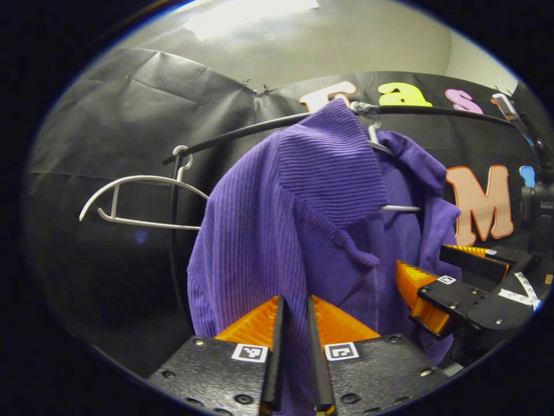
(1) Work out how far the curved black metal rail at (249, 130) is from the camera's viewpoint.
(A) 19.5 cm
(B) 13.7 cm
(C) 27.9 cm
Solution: (C) 27.9 cm
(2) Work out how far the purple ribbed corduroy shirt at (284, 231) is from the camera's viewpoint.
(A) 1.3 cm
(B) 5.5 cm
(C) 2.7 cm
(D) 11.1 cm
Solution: (D) 11.1 cm
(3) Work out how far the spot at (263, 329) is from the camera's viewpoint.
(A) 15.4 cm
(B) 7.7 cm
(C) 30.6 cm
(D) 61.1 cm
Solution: (B) 7.7 cm
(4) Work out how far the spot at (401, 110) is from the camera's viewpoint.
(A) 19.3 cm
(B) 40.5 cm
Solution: (A) 19.3 cm
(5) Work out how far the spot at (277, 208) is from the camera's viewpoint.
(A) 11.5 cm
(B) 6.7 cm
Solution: (A) 11.5 cm
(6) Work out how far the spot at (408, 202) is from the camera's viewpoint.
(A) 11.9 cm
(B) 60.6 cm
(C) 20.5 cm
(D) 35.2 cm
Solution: (C) 20.5 cm
